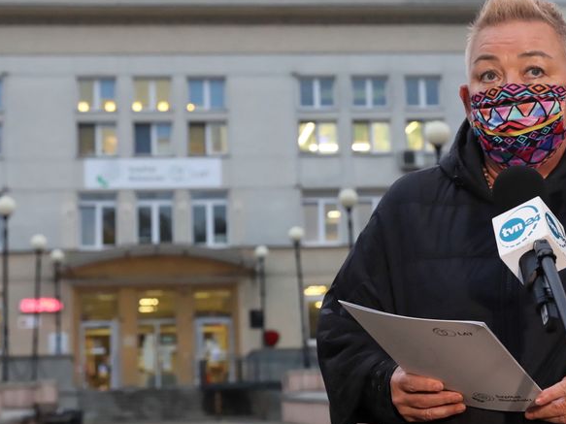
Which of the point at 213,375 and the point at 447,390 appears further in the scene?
the point at 213,375

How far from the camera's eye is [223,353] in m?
52.2

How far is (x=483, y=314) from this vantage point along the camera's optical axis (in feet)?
9.36

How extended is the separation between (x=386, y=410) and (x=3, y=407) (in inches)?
1160

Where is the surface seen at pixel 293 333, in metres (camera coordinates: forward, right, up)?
(50.94, 0.43, -4.89)

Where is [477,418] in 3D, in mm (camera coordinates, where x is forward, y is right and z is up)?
(2788, 430, -458)

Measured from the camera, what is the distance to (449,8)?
52.5 m

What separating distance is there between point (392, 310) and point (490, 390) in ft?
1.50

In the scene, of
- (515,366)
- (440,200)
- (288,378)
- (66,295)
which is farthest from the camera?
(66,295)

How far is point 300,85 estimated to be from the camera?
2067 inches

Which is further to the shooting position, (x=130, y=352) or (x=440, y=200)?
(x=130, y=352)

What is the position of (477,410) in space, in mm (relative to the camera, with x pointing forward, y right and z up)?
(2800, 432, -443)

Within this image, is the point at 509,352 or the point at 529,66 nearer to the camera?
the point at 509,352

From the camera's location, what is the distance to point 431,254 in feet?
9.78

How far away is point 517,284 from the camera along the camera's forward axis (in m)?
2.82

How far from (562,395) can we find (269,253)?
48.5 meters

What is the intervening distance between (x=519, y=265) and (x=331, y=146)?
50.0 metres

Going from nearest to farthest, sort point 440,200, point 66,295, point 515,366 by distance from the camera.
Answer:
1. point 515,366
2. point 440,200
3. point 66,295

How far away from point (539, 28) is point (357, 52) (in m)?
50.1

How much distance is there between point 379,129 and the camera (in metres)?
53.0

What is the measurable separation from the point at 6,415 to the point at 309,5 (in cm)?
2994

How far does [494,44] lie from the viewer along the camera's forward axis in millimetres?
3118

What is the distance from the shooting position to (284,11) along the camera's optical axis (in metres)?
52.3
